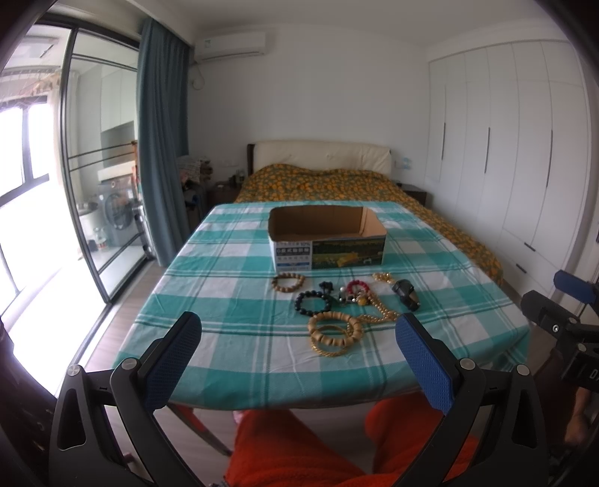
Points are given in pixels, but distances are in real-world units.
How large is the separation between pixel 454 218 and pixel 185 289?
2791mm

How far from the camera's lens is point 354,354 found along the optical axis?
0.332 m

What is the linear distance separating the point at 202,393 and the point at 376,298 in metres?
0.366

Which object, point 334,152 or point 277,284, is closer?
point 277,284

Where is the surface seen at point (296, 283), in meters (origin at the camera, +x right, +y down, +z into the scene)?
(-0.001, 0.074, 0.495)

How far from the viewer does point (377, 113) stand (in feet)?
7.853

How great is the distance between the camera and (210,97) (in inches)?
86.96

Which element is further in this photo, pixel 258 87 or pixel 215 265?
pixel 258 87

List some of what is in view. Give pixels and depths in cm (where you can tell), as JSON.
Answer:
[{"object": "red bead bracelet", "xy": [358, 287]}, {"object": "cardboard box", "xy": [327, 240], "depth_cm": 51.3}, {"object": "brown bead bracelet", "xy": [288, 282]}, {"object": "dark bead bracelet", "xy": [313, 302]}, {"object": "checked tablecloth", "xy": [232, 300], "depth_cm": 45.2}, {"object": "gold bead necklace", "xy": [383, 311]}]

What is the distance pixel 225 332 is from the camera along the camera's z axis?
0.373 metres

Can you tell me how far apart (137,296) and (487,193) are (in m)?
3.314

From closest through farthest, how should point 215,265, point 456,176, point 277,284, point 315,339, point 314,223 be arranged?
point 315,339
point 277,284
point 215,265
point 314,223
point 456,176

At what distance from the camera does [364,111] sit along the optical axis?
7.824 feet

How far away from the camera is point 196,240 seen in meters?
0.691

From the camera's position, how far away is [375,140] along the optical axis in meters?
2.558

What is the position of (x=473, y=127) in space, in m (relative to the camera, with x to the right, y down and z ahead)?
(1.857, -1.271, 1.651)

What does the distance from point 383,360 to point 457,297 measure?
0.269m

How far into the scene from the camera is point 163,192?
1.693 m
